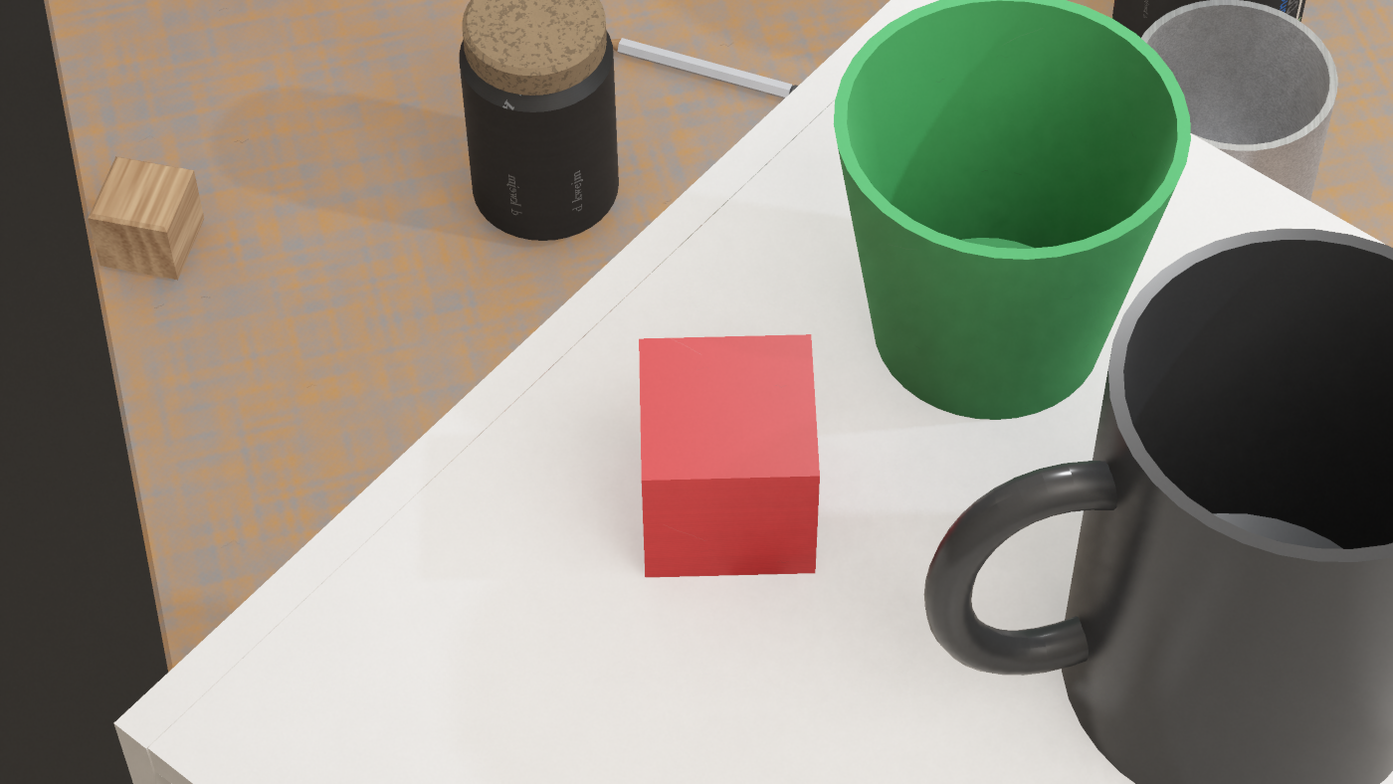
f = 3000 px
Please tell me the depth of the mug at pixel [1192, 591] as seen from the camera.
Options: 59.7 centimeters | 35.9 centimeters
59.7 centimeters
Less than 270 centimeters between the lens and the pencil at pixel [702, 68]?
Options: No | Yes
Yes
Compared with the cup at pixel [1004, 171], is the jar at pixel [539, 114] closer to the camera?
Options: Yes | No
No
